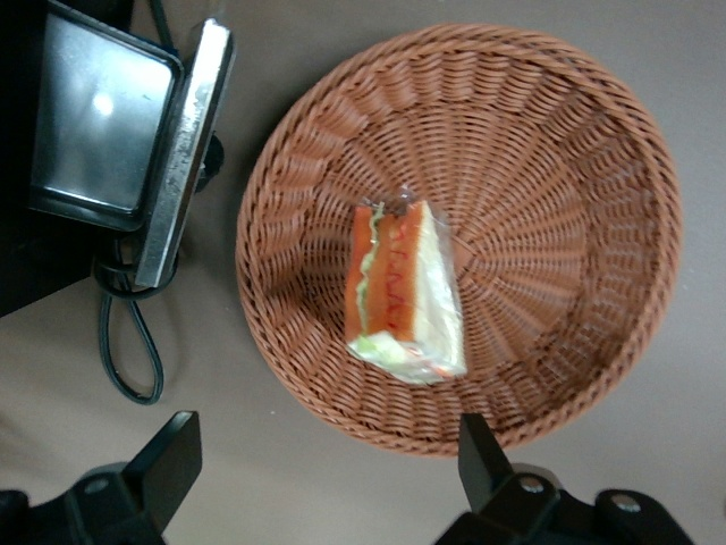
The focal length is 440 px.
the round reddish-brown wicker basket seen at column 567, row 169 physical width ... 0.289 m.
measured depth of the round reddish-brown wicker basket seen at column 567, row 169 ... 0.314 m.
